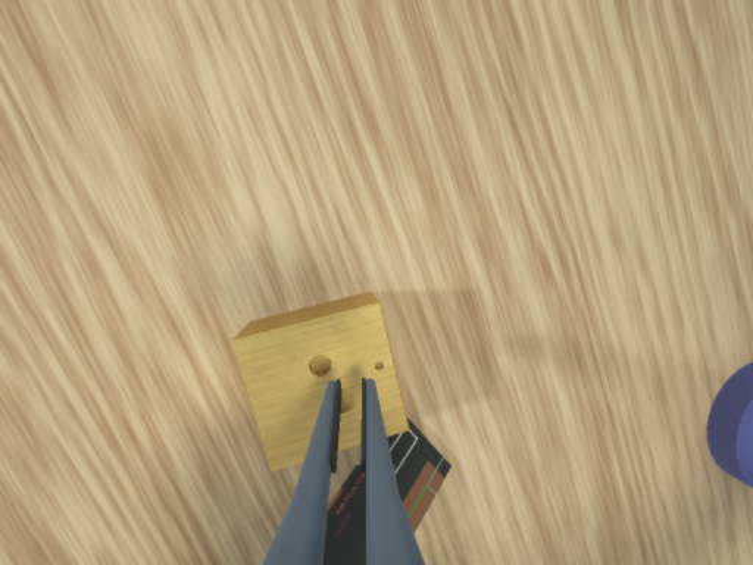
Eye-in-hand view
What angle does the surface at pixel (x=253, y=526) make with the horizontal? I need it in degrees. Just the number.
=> 0
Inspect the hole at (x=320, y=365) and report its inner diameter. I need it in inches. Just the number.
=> 0.4
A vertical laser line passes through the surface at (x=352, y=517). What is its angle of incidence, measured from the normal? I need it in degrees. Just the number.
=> 27
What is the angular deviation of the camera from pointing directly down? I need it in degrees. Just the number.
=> 10
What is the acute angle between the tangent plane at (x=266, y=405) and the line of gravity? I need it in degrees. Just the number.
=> 90
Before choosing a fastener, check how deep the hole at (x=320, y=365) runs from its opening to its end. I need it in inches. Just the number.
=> 0.3
